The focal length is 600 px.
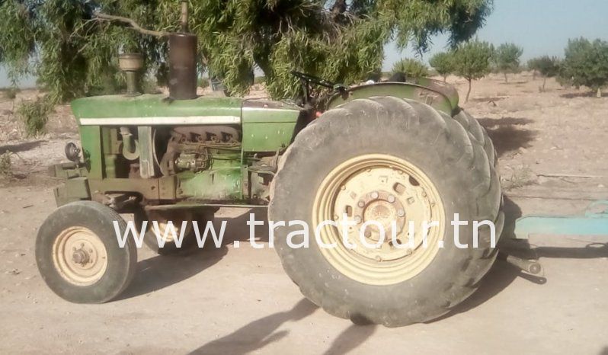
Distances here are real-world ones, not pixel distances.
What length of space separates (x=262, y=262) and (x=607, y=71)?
114 ft

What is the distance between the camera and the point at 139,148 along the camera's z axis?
542 cm

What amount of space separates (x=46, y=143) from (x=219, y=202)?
12890 mm

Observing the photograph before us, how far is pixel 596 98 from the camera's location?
31.8 metres

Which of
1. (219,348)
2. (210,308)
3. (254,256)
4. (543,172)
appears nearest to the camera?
(219,348)

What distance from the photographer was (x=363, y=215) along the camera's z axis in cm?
446

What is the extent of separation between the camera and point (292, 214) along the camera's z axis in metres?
4.32

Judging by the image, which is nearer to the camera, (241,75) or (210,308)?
(210,308)

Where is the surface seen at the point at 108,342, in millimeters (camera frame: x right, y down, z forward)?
(-1370, 1156, 4211)

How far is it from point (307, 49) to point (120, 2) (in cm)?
352

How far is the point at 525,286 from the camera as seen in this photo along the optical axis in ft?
16.1

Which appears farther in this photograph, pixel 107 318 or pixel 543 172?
pixel 543 172

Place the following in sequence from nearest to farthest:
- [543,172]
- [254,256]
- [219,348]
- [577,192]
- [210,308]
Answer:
1. [219,348]
2. [210,308]
3. [254,256]
4. [577,192]
5. [543,172]

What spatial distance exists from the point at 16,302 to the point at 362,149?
10.5 ft

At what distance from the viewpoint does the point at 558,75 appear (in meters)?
42.5

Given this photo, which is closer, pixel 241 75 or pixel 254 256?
pixel 254 256

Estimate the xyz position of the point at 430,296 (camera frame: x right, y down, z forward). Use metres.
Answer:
(0.85, 0.80, 4.05)

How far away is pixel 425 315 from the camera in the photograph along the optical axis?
409cm

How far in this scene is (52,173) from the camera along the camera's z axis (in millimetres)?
5645

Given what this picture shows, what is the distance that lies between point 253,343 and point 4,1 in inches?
348

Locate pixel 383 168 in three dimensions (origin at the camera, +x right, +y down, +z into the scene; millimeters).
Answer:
(579, -64, 4371)

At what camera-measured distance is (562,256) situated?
5637 mm

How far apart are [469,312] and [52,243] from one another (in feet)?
11.2
